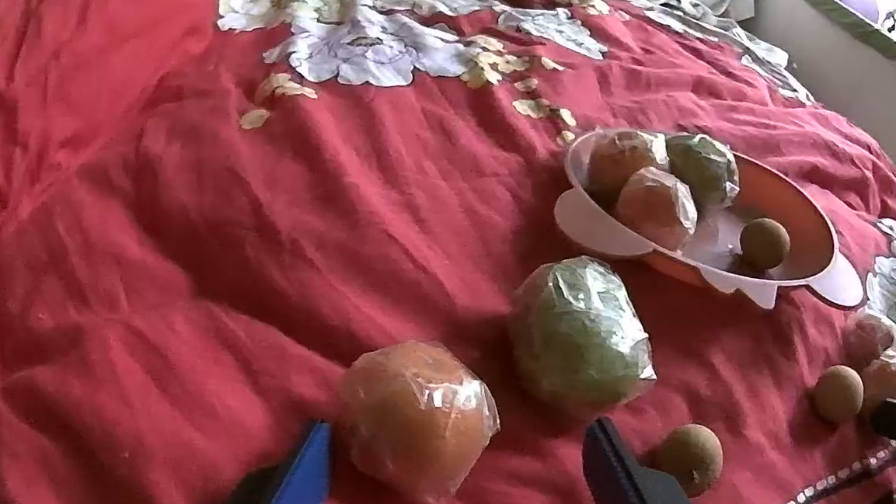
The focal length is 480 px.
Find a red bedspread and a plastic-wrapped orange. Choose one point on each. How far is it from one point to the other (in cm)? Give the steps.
Red bedspread: pixel (165, 220), depth ≈ 17.2 cm
Plastic-wrapped orange: pixel (420, 417), depth ≈ 11.2 cm
Gap in the image plane ≈ 13.0 cm
Depth gap = 17.2 - 11.2 = 6.0 cm
Total distance = sqrt(gap in the image plane^2 + depth gap^2) = sqrt(13.0^2 + 6.0^2) = 14.3 cm
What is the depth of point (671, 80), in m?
0.332
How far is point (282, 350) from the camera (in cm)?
14.8
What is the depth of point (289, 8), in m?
0.338
